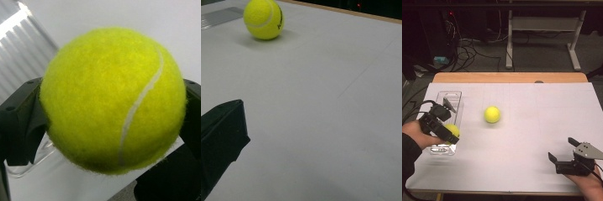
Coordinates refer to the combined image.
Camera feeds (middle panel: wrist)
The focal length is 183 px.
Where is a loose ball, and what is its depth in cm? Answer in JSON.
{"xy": [264, 18], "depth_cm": 28.1}
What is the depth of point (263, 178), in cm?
13.4
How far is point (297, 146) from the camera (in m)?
0.154
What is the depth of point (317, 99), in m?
0.201
